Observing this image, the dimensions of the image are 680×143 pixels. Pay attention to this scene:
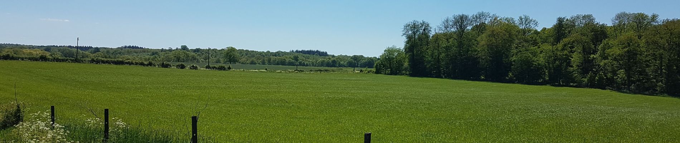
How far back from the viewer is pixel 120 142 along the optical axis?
848 centimetres

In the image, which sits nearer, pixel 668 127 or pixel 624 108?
pixel 668 127

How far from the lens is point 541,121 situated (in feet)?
61.3

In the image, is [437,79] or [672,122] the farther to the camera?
[437,79]

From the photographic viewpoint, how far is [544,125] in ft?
56.7

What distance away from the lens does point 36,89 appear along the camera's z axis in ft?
84.3

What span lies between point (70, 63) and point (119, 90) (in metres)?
42.3

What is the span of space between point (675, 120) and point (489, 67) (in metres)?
58.4

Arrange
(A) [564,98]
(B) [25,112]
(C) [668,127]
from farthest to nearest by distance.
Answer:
(A) [564,98] → (C) [668,127] → (B) [25,112]

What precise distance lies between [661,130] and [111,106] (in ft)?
91.6

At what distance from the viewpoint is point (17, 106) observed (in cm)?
1102

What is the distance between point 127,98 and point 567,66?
6638 centimetres

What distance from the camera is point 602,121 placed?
1880cm

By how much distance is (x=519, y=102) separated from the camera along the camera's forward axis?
2956cm

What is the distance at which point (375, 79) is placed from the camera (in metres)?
70.1

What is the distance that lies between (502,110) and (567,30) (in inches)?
2191

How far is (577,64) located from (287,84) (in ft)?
158

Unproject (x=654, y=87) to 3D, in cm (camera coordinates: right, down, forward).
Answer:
(4265, 216, 4803)

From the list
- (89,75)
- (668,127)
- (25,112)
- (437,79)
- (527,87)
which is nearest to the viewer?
(25,112)

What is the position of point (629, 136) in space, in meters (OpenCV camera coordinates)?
(11.98, 2.69, 14.64)

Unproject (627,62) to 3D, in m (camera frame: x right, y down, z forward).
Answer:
(40.76, -1.29, 50.06)

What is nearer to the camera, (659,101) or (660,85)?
(659,101)

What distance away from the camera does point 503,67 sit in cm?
7488
